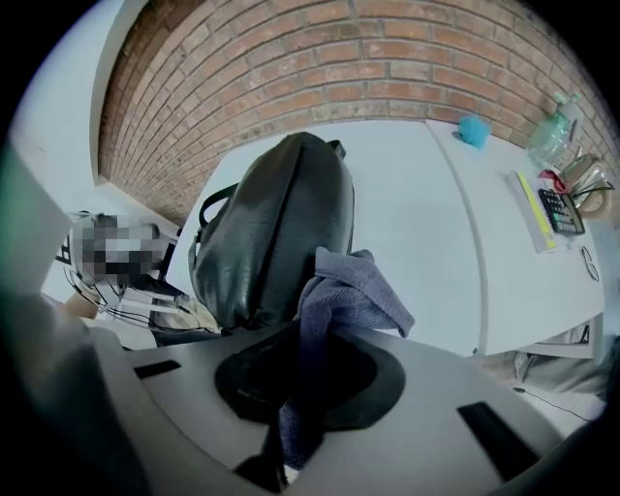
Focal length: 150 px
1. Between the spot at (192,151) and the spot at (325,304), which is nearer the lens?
spot at (325,304)
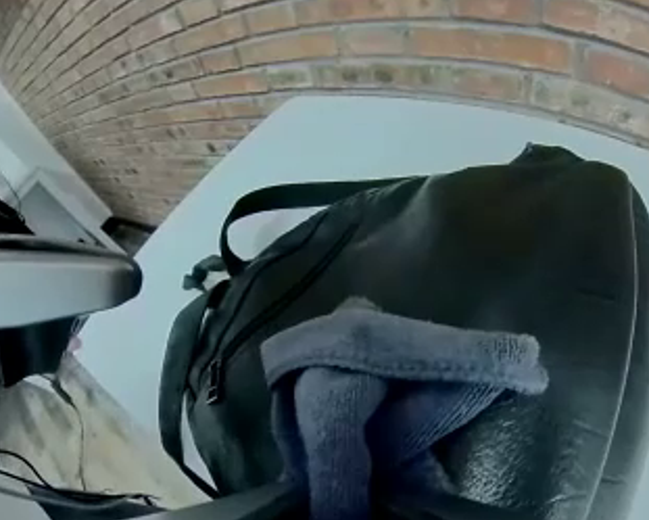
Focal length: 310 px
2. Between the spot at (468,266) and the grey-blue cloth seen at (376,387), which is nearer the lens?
grey-blue cloth seen at (376,387)
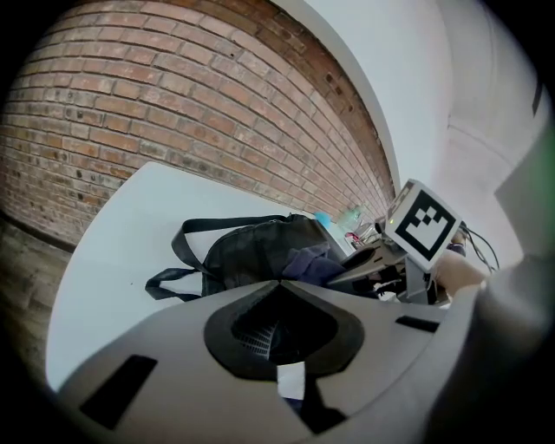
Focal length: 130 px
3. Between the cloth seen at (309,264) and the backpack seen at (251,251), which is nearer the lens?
cloth
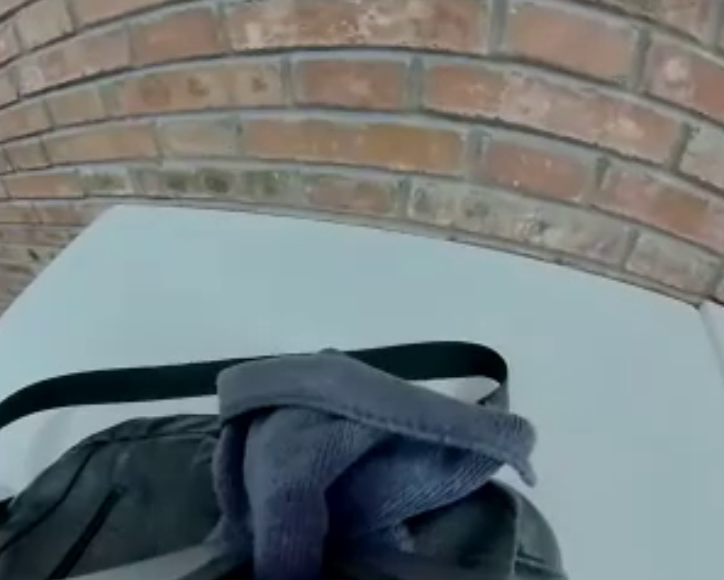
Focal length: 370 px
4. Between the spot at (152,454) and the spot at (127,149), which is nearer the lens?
spot at (152,454)
